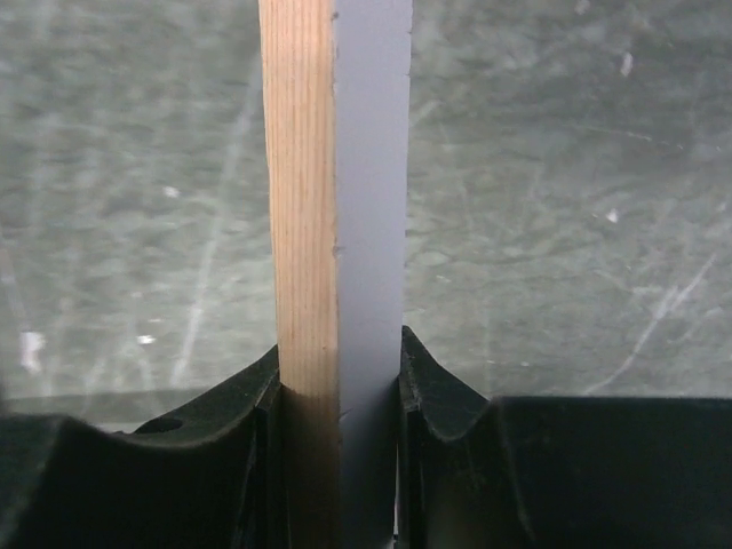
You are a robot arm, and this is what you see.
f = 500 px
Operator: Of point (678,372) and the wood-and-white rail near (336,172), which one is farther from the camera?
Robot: The more distant is point (678,372).
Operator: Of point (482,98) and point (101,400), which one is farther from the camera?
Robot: The more distant is point (101,400).
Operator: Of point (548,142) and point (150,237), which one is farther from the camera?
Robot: The more distant is point (150,237).
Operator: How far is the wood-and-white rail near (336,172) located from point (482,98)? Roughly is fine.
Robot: The distance is about 16 cm.
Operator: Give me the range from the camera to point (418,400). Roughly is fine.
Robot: About 9 cm.
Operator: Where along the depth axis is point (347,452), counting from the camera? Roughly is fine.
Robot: I'd estimate 10 cm.
